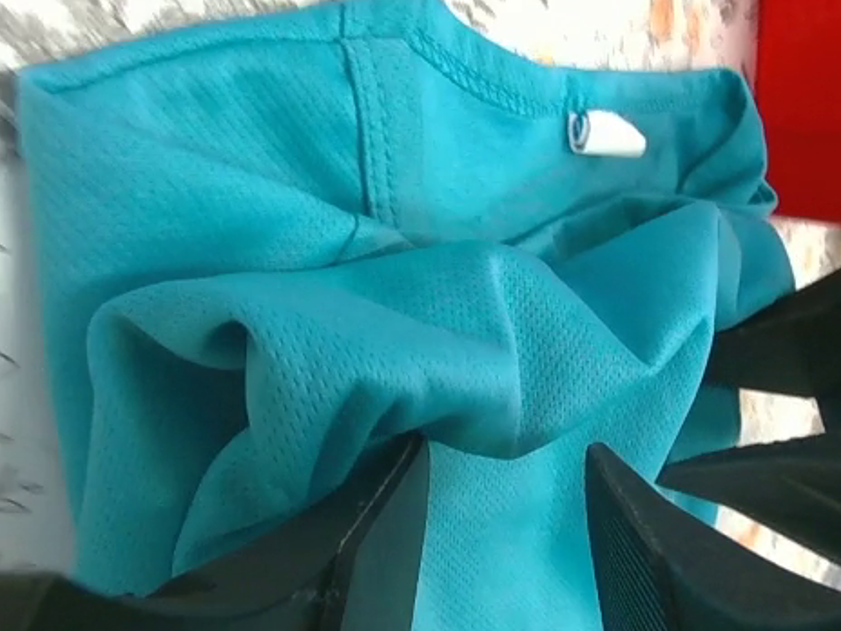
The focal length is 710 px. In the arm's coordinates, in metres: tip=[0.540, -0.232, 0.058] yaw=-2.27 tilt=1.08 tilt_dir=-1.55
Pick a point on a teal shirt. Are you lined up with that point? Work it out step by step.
Teal shirt: pixel (327, 232)
Spot straight below the gripper: (501, 453)
Error right in the picture ≈ -0.022 m
Error up in the picture ≈ 0.045 m
Picture right, in the arm's axes = (cos(yaw), sin(yaw)) = (cos(-2.27), sin(-2.27)) = (-0.644, -0.765)
Picture up, in the arm's axes = (-sin(yaw), cos(yaw)) = (0.765, -0.644)
Move = error right · picture right + error up · picture up = -0.022 · (-0.644, -0.765) + 0.045 · (0.765, -0.644) = (0.049, -0.012) m
Goal = tip + move = (0.540, -0.232) + (0.049, -0.012) = (0.589, -0.244) m
Length of the move = √(0.049² + (-0.012)²) = 0.050 m
Lined up (within 0.02 m)? 0.050 ≥ 0.02, so no
